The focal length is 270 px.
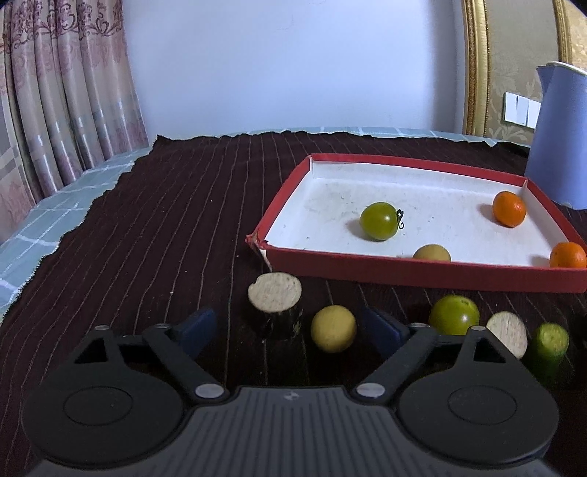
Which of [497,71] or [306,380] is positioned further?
[497,71]

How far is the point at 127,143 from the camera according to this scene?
0.981m

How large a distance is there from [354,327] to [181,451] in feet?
0.420

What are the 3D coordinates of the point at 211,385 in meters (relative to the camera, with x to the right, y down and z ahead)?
(-0.021, 0.037, 0.063)

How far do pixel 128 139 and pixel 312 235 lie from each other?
1123 mm

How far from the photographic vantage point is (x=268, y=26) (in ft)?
2.182

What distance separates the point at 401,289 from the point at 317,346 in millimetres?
77

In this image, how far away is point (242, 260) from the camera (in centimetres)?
23.4

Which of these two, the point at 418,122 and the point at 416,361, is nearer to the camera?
the point at 416,361

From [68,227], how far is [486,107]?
99.9cm

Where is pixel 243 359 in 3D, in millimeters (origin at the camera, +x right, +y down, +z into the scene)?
(-29, 71, 157)

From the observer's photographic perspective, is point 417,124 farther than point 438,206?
Yes

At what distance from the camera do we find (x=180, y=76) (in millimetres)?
823

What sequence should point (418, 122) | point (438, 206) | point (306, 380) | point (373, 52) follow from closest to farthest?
1. point (306, 380)
2. point (438, 206)
3. point (373, 52)
4. point (418, 122)

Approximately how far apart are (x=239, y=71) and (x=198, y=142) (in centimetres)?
40.1

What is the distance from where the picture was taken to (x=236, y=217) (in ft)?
0.955

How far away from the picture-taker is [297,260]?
191 millimetres

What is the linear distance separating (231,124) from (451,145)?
0.741 meters

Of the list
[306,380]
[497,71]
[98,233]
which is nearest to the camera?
[306,380]

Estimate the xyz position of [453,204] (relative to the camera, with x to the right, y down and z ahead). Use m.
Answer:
(0.186, -0.045, 0.274)

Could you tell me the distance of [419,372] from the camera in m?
0.069

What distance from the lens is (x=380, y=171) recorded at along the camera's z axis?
0.320 metres

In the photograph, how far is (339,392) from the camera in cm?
5.9
